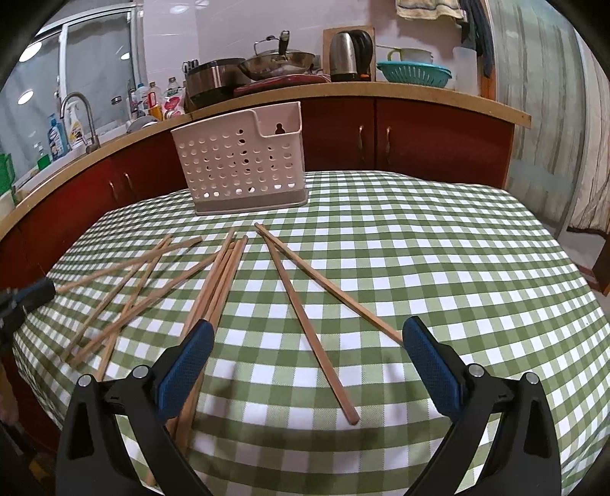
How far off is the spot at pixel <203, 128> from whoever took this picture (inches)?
9.9
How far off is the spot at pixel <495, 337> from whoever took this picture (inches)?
5.3
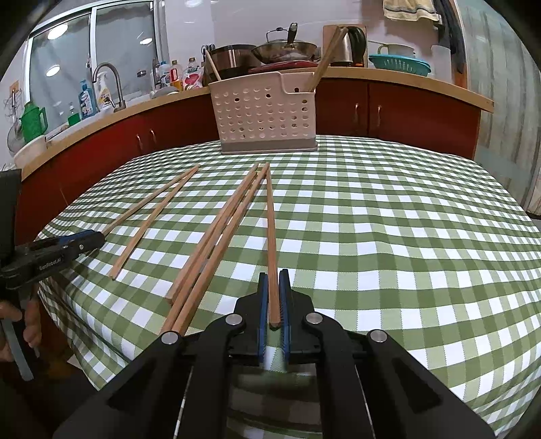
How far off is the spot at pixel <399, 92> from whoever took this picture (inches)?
16.6
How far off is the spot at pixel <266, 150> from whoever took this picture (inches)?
13.9
